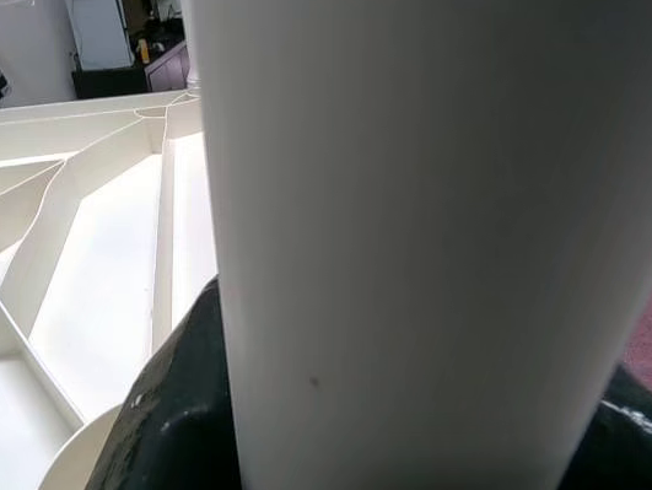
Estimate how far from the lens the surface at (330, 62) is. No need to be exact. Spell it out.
five centimetres
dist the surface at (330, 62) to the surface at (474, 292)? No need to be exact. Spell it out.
three centimetres
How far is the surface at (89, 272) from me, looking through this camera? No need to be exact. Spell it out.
thirty-seven centimetres
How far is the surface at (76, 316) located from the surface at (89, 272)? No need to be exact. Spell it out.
six centimetres
